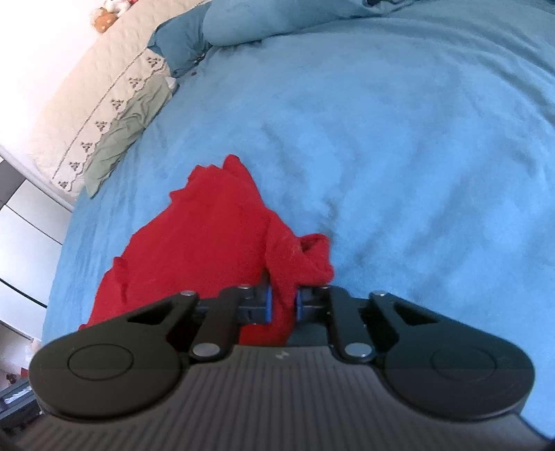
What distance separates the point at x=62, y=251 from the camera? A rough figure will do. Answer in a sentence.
The camera sees the point at x=62, y=251 at a depth of 32 inches.
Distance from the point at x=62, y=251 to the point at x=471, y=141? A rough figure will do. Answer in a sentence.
The distance from the point at x=471, y=141 to the point at x=62, y=251 is 51 inches.
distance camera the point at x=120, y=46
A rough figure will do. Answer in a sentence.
The point at x=120, y=46 appears at a camera distance of 37 inches.
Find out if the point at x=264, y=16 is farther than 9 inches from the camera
yes
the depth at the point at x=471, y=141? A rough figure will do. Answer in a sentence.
Judging by eye, the point at x=471, y=141 is 5 inches from the camera.
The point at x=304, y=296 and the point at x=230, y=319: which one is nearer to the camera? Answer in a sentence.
Comparing the point at x=304, y=296 with the point at x=230, y=319, the nearer to the camera is the point at x=230, y=319.
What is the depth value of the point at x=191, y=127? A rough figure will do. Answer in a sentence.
Looking through the camera, the point at x=191, y=127 is about 17 inches away.
